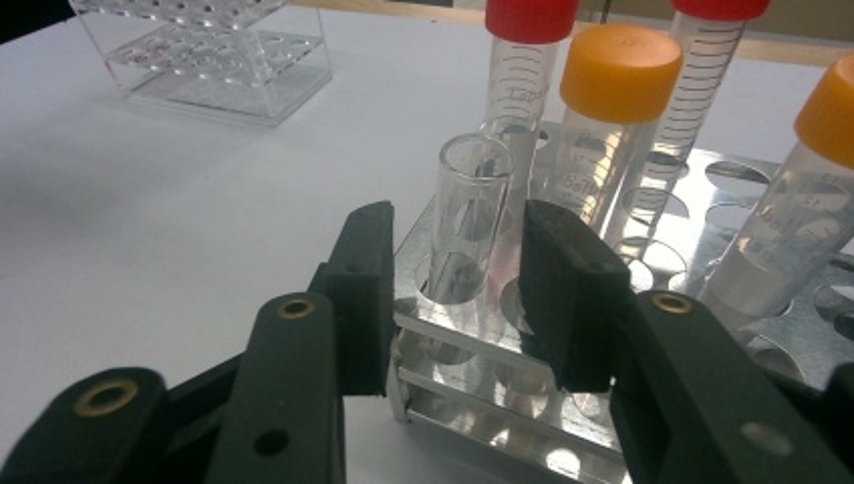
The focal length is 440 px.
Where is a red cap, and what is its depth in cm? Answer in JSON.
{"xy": [522, 21], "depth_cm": 9.7}
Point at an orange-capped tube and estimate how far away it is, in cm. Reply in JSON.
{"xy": [623, 59], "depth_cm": 8.0}
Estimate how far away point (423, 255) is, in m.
0.122
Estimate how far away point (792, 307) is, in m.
0.102
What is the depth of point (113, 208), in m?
0.257
